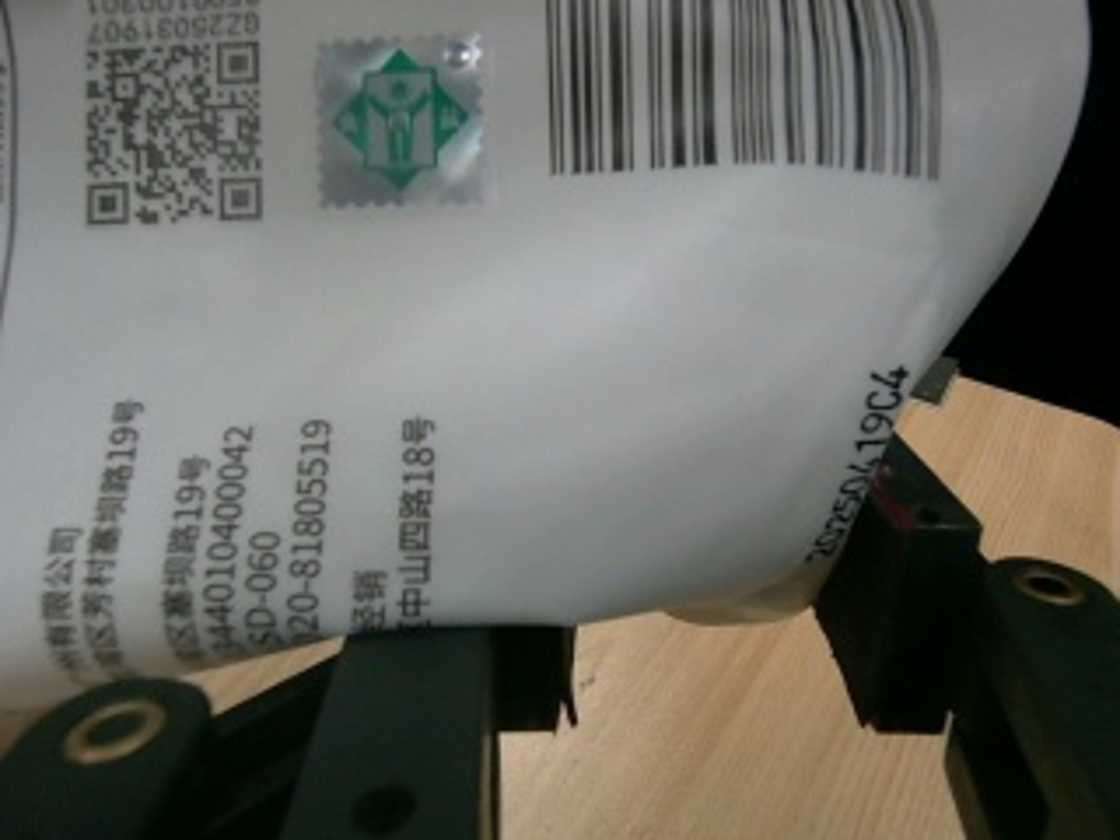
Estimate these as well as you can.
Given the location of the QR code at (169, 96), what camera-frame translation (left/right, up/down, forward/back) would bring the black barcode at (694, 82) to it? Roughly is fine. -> 4cm left; 0cm down; 0cm forward
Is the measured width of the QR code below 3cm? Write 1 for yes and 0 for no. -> 1
